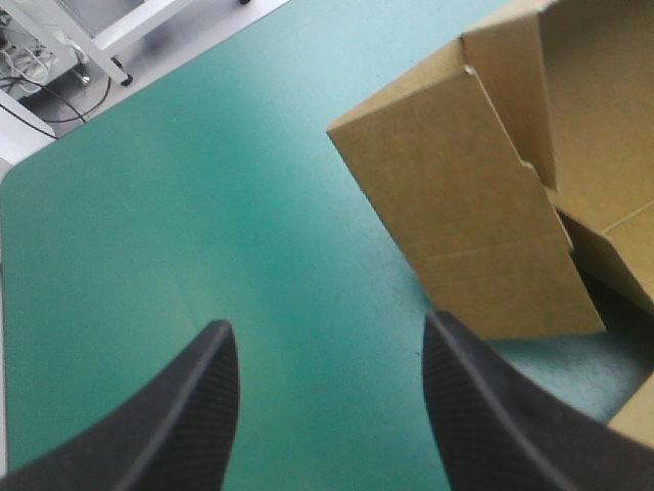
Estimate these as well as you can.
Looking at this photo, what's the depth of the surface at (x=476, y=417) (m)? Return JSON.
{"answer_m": 0.084}

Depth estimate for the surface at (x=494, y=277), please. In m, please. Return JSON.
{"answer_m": 0.309}

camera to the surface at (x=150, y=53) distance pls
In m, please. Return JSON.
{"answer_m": 1.934}

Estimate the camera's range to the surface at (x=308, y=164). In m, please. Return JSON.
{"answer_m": 0.491}

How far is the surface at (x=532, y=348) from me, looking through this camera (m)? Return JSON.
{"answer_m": 0.355}

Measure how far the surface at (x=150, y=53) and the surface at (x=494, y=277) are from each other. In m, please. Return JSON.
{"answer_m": 1.913}

